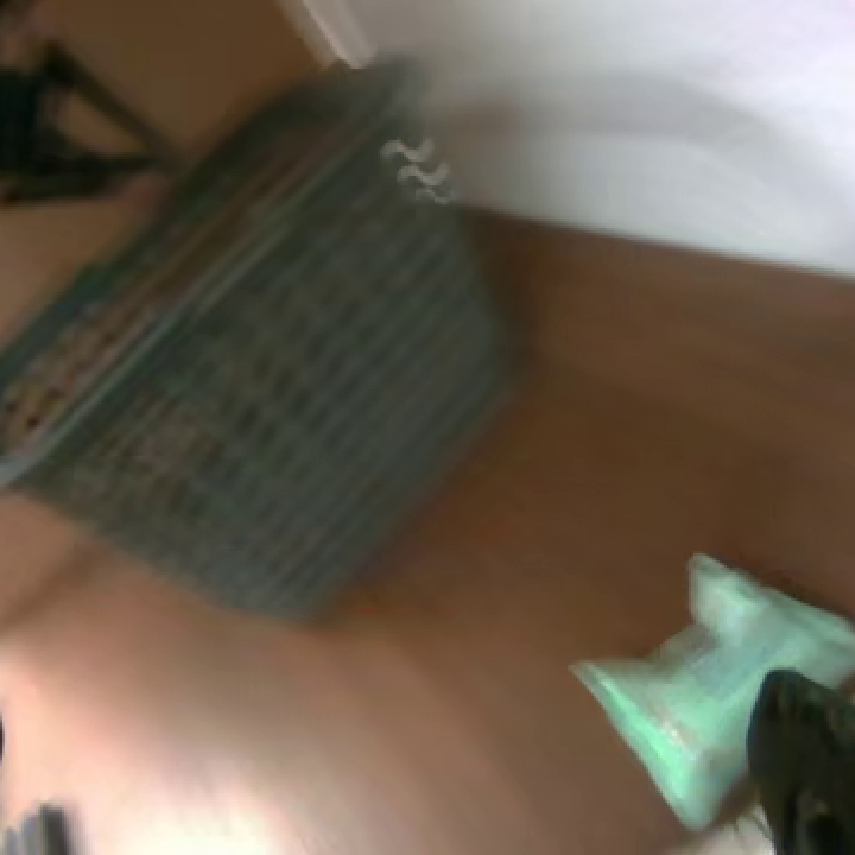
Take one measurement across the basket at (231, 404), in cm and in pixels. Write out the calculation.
True span ≈ 32.8 cm
Edges: (147, 229), (411, 512)
Span in pixels = sqrt((411 - 147)^2 + (512 - 229)^2) = 387 px
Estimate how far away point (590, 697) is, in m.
0.459
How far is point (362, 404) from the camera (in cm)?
56.0
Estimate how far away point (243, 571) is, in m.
0.554
